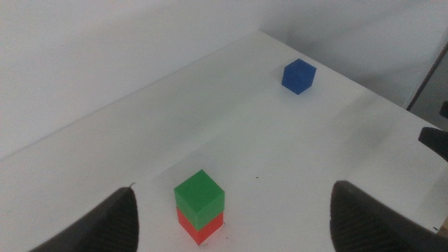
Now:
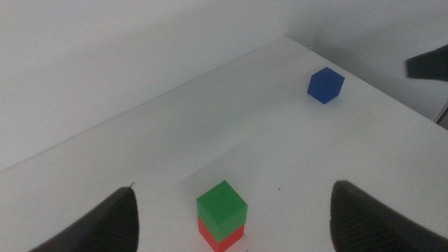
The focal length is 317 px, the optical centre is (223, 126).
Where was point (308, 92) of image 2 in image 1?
[282, 84]
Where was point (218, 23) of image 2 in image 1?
[191, 17]
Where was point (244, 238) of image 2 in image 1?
[224, 226]
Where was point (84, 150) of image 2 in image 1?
[59, 148]
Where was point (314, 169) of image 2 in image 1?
[290, 157]
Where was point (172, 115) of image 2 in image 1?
[149, 110]
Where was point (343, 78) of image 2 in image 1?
[315, 68]
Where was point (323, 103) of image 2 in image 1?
[297, 93]
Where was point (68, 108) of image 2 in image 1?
[40, 106]
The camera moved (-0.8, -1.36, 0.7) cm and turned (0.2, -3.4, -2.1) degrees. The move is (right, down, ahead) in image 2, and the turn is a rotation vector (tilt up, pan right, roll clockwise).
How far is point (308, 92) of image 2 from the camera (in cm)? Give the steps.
Match in image 1: (282, 84)
Lens distortion: small
With the camera's turn undone = (282, 84) rotated by (-0.2, 3.4, 2.1) degrees = (303, 87)
Shift in x = 303 - 308 = -5 px, too small to triangulate
Depth by eye ≈ 72.0 cm
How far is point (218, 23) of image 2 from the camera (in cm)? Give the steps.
Match in image 1: (191, 17)
Lens distortion: small
With the camera's turn undone = (191, 17) rotated by (-0.2, 3.4, 2.1) degrees = (214, 18)
Shift in y = 18 - 23 = -5 px, too small to triangulate
Depth by eye ≈ 72.5 cm
